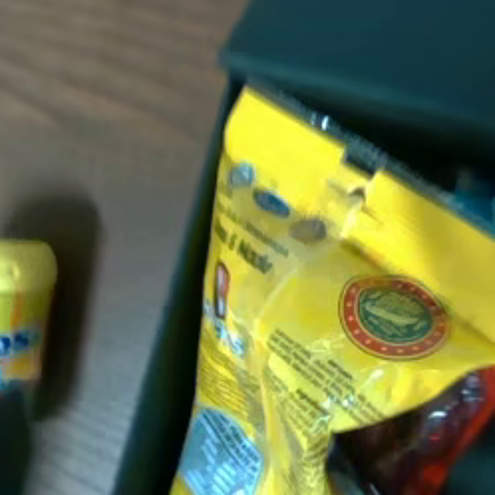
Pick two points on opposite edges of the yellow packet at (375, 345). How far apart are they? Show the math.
Actual span ≈ 8.8 cm
Opposite edges: (205, 314), (484, 366)
Span in pixels = √((484 − 205)² + (366 − 314)²) = 284 px
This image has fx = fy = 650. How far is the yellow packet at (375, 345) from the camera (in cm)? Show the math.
Depth = focal length × actual span / span in pixels = 650 × 8.8 / 284 = 20.1 cm
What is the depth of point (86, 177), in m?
0.317
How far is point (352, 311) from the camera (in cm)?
18.4
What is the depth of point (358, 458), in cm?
22.9
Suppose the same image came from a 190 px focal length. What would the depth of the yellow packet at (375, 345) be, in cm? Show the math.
Depth = focal length × actual span / span in pixels = 190 × 8.8 / 284 = 5.9 cm
